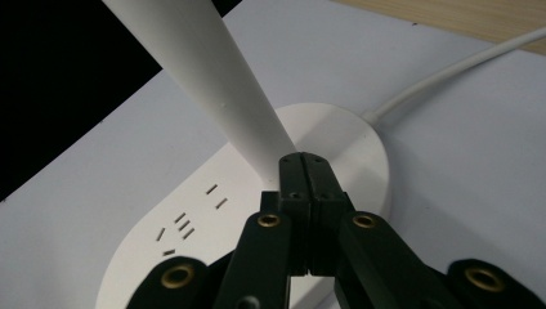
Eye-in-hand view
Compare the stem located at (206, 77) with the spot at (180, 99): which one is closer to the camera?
the stem located at (206, 77)
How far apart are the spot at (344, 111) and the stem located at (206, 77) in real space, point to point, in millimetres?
about 98 millimetres
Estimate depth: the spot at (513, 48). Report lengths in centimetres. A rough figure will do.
about 17 centimetres
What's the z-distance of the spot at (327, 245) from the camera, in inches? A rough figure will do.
about 3 inches
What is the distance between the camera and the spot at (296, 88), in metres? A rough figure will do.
about 0.23 metres
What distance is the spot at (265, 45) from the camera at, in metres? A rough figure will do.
about 0.28 metres
